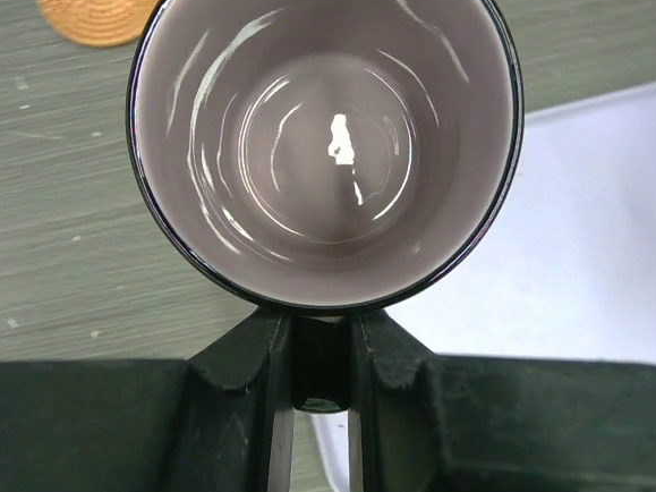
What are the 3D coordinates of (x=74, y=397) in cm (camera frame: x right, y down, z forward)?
(-1.9, 1.1, 3.2)

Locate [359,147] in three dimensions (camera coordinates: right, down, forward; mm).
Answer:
(10, -30, 137)

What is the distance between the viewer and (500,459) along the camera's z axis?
0.099 ft

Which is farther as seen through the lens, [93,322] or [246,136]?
[93,322]

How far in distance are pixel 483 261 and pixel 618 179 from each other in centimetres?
10.8

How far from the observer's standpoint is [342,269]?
0.408 ft

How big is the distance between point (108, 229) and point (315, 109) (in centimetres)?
21.7

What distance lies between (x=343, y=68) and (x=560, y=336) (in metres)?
0.238

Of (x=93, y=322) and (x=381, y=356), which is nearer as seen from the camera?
(x=381, y=356)

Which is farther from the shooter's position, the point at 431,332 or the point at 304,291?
the point at 431,332

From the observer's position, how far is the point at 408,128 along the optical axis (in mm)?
135

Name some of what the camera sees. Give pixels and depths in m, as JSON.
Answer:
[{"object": "bare coaster", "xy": [99, 5], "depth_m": 0.303}, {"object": "purplish-grey cup", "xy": [325, 135], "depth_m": 0.137}]

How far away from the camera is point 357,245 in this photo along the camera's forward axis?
0.137 meters

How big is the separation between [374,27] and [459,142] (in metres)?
0.039

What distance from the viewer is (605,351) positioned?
28.4cm

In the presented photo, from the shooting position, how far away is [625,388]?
0.109ft

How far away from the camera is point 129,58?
1.001 ft

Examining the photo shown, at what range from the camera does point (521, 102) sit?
9.8 centimetres
